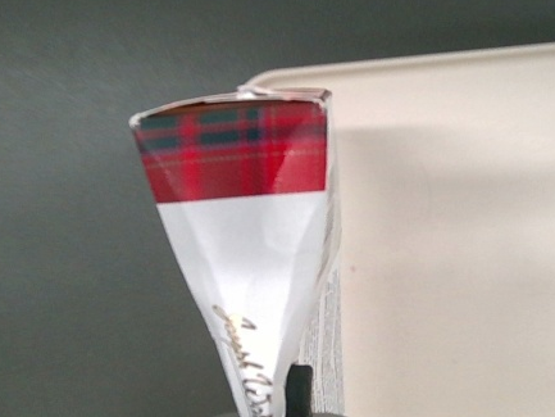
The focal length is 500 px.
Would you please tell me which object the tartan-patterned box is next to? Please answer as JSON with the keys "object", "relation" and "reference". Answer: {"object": "tartan-patterned box", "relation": "next to", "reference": "tray"}
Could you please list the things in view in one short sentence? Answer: A box with a tartan pattern, a tray and part of a gripper are in view on a plain surface.
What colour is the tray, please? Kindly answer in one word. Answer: Cream
Can you tell how far the point at column 382, row 415 is from the camera? Give it in cm. Answer: 34 cm
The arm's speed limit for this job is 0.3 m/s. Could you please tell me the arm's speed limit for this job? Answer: It is 0.3 m/s.
Please verify whether the lens is less than 7 cm from the red cookie box at column 239, row 203. Answer yes or no. Answer: no
I'd like the distance from the camera to the cream-white tray at column 532, row 248. Give it in cm. Answer: 32 cm
